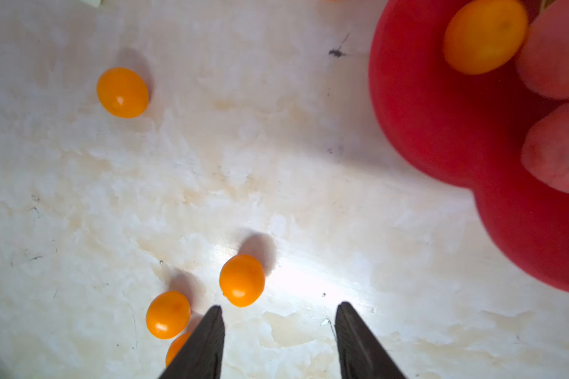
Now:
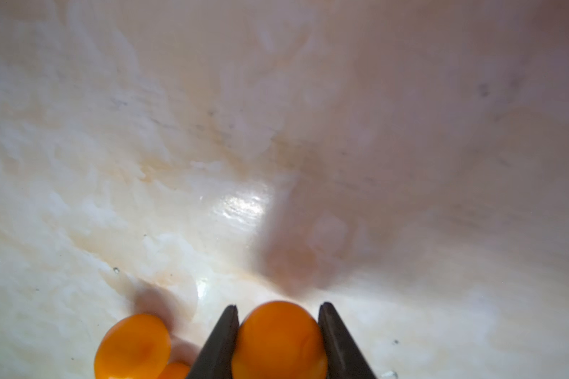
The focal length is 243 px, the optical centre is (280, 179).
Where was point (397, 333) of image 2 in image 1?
[324, 288]
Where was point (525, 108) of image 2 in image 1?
[348, 157]
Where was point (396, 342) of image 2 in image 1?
[324, 294]
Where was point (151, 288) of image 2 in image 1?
[181, 273]
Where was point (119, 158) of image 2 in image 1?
[173, 192]
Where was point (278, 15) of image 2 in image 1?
[247, 126]
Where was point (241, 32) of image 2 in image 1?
[232, 133]
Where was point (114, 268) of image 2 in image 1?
[160, 261]
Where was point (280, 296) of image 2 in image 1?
hidden
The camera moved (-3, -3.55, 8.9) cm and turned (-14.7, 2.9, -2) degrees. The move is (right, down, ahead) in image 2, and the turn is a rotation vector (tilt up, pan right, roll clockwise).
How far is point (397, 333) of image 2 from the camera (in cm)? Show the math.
Match in image 1: (324, 288)
Lens distortion: small, but non-square pixels can throw off triangulation
Depth by eye ≈ 10.6 cm
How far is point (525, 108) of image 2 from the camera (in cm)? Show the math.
Match in image 1: (348, 157)
Lens distortion: small
Without the rotation = (348, 157) rotated by (14.7, -2.9, 2) degrees = (340, 94)
Parallax in x = 340 − 525 = -185 px
Pixels from centre = 340 − 280 = 60 px
Depth = (focal length × move right − pixels from centre × move ahead) ÷ parallax = (243 × (-3) − 60 × 8.9) ÷ (-185) = (-729 − 534) ÷ (-185) = -1263 ÷ (-185) = 6.8 cm
